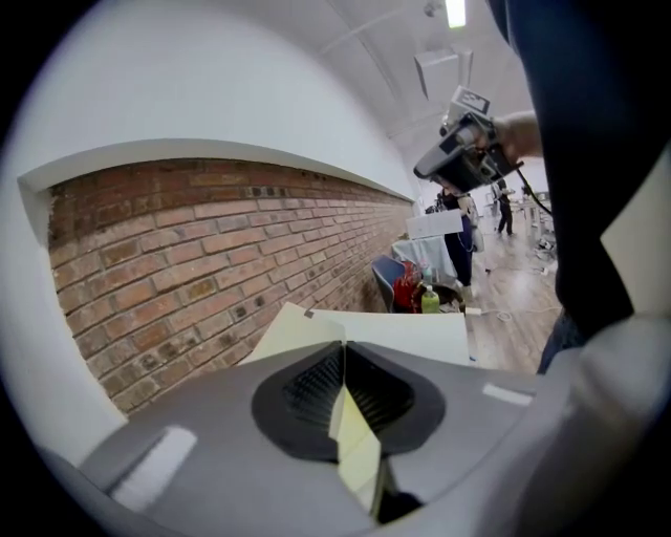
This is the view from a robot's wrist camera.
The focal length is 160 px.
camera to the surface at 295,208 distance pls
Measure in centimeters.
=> 73.0 centimeters
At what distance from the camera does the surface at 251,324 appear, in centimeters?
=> 49.3 centimeters
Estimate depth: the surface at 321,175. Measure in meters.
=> 0.927 meters
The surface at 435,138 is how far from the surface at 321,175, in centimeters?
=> 469.3 centimeters
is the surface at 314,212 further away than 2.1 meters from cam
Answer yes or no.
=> No
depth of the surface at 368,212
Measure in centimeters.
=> 145.6 centimeters
